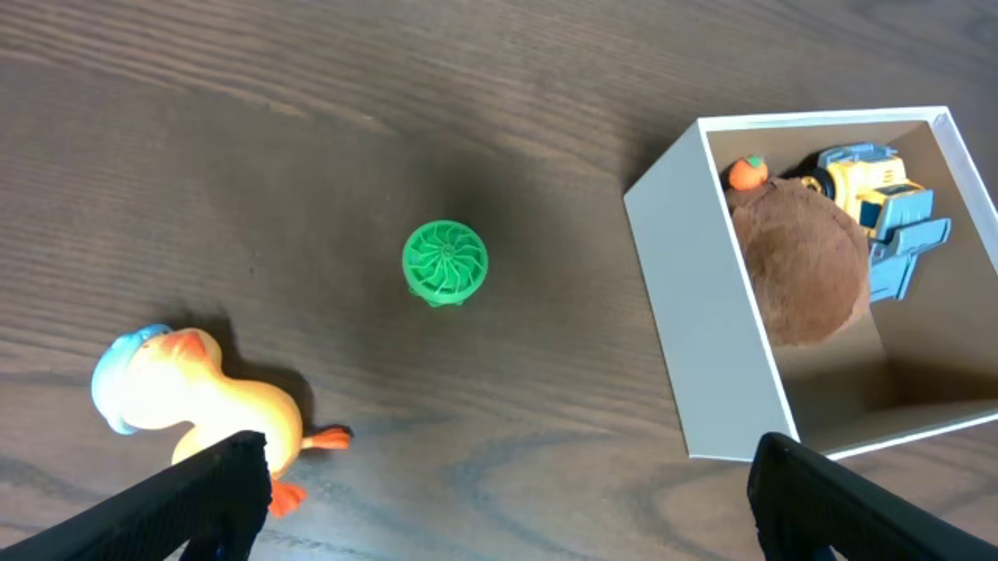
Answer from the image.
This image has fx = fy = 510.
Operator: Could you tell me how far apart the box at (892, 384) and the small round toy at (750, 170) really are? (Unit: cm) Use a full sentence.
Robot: distance from the box at (892, 384) to the small round toy at (750, 170) is roughly 20.1 cm
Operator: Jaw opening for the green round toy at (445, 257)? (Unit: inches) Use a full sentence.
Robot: The span of the green round toy at (445, 257) from edge to edge is 2.0 in.
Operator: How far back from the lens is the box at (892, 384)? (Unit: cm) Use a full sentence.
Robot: From where the picture was taken, the box at (892, 384) is about 37.3 cm away.
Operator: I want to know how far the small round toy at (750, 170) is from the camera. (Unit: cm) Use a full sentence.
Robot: The camera sees the small round toy at (750, 170) at a depth of 32.9 cm.
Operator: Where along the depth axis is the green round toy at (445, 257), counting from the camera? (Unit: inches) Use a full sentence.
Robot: Looking through the camera, the green round toy at (445, 257) is about 11.8 in away.
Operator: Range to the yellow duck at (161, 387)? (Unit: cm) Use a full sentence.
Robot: Seen from the camera, the yellow duck at (161, 387) lies at a depth of 24.1 cm.
